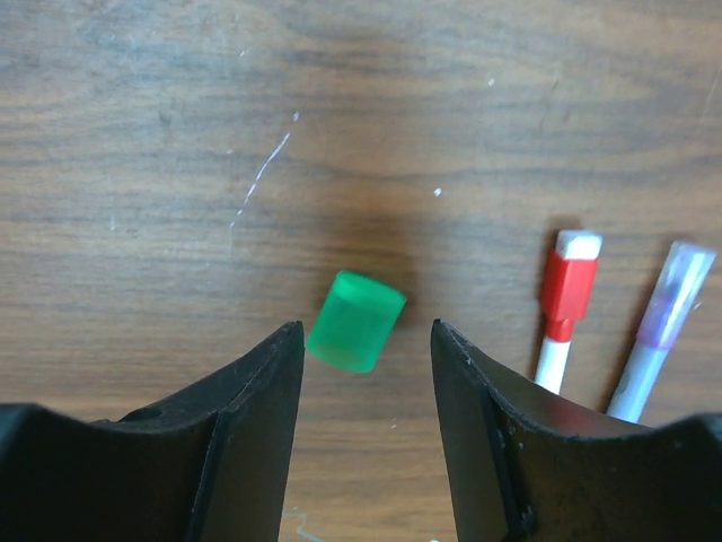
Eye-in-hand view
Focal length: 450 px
Relative to the jaws, the side-to-side position of the green cap located at (362,307) is 1 mm to the left.
The approach-axis offset between the TCP and the green cap located at (362,307) is 10 mm.
